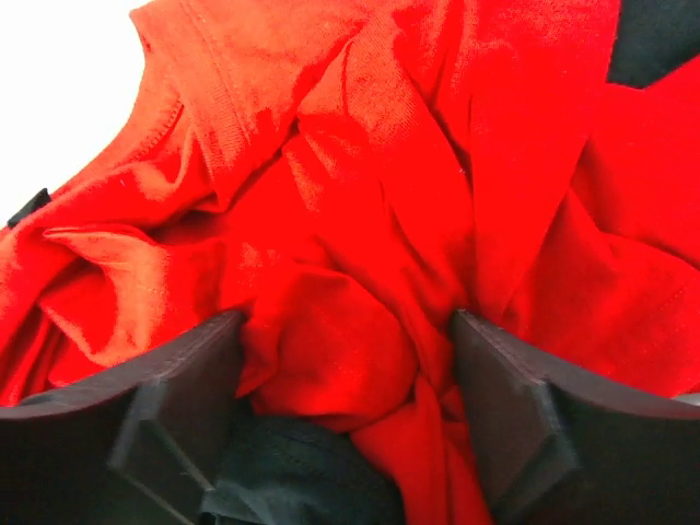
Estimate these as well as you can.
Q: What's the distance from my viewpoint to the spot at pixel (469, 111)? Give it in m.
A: 0.119 metres.
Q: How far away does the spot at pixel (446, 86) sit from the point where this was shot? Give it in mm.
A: 119 millimetres.
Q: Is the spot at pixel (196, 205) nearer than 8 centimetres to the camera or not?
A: No.
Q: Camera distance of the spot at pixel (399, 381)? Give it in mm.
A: 121 millimetres.
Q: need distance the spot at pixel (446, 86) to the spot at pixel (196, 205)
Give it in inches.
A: 3.2 inches.
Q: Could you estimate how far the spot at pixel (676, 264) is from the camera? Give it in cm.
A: 11.9 centimetres.
